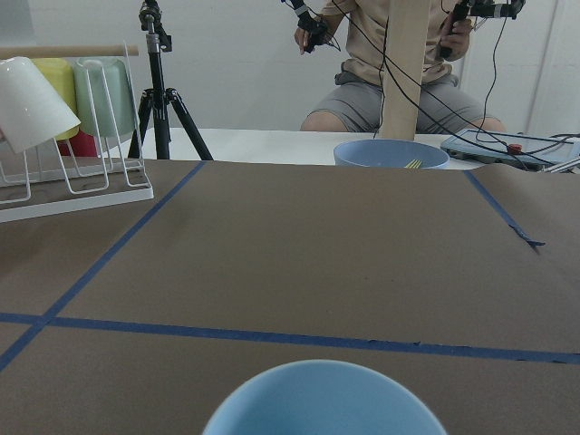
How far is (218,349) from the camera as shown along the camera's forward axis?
28.3 centimetres

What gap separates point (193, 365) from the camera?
27.0 centimetres

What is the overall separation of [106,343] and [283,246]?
0.598 ft

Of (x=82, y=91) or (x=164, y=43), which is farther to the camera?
(x=164, y=43)

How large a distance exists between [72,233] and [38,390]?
0.222 metres

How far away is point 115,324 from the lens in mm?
305

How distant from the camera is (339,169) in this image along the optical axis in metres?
0.639

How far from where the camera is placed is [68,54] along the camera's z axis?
0.474m

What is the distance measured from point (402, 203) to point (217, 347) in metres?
0.314

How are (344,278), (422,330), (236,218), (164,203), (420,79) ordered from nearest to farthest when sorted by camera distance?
(422,330), (344,278), (236,218), (164,203), (420,79)

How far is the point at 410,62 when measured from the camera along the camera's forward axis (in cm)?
112.6

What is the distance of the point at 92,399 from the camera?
0.245 meters

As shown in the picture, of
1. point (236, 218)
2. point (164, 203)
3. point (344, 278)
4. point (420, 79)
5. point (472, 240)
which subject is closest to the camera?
point (344, 278)

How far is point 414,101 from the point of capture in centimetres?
116.2

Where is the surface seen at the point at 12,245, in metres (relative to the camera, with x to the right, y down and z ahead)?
(-0.274, 0.025, 0.414)

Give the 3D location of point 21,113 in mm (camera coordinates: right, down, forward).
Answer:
(-272, -107, 424)

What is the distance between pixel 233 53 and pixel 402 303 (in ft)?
7.524

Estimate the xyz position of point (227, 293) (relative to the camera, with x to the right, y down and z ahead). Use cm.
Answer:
(-5.2, 6.0, 34.3)

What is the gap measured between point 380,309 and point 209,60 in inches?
91.80

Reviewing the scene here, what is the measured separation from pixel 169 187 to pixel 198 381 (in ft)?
1.163

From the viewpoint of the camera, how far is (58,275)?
1.194 feet

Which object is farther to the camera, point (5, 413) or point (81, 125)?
point (81, 125)
